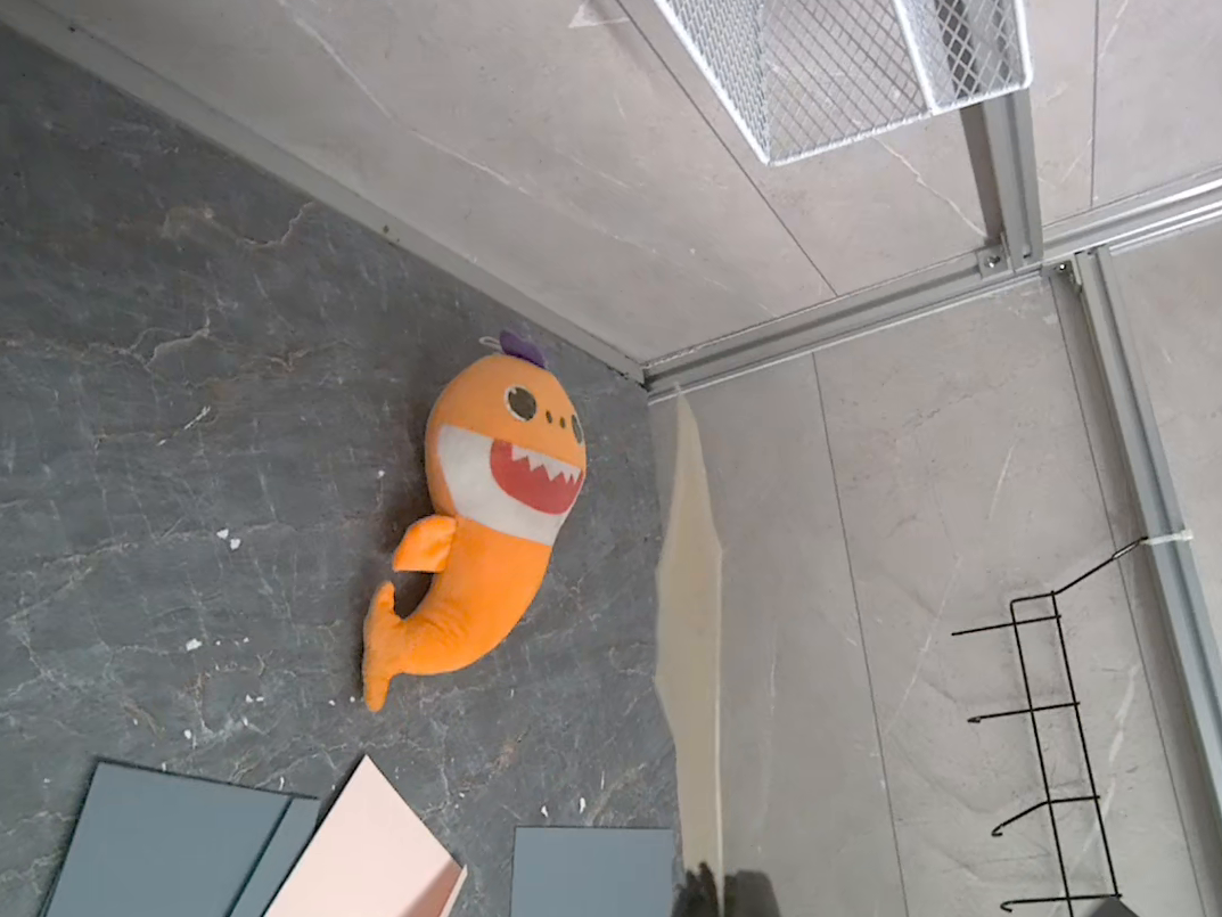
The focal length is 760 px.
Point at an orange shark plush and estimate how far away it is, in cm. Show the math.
Location: (502, 439)
Opposite edges: (436, 674), (537, 351)
Apparent span = √((537 - 436)² + (674 - 351)²) = 338 px
Physical span ≈ 21.3 cm
Distance from the camera = focal length · physical span / apparent span = 760 · 21.3 / 338 = 47.9 cm
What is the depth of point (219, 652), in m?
0.37
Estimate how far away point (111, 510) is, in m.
0.34
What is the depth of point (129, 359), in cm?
36.3
